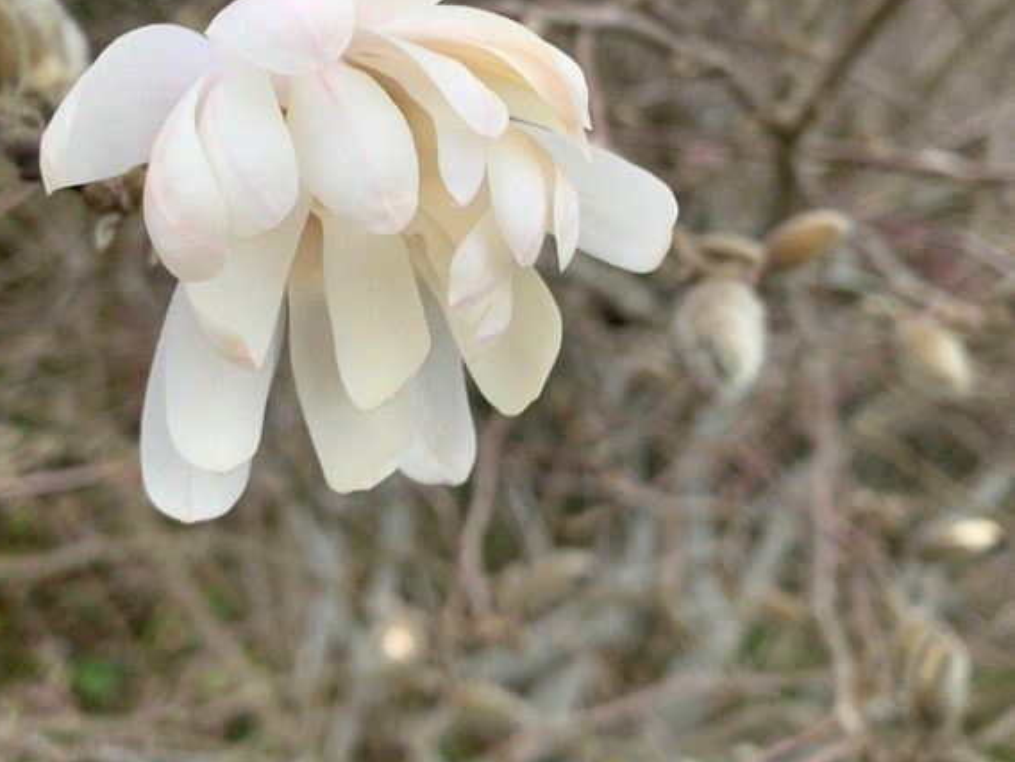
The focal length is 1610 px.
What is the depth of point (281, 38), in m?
0.182
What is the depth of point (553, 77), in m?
0.189
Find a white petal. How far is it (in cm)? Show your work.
Location: (329, 401)
Edges: (301, 247), (372, 487)
Size in the image = √((372 - 301)² + (487 - 247)²) = 250 px
Actual size ≈ 3.2 cm
Depth = focal length · actual size / size in the image = 1610 · 3.2 / 250 = 20.6 cm
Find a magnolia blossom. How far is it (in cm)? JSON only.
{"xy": [352, 213], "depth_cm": 18.5}
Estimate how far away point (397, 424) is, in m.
0.205
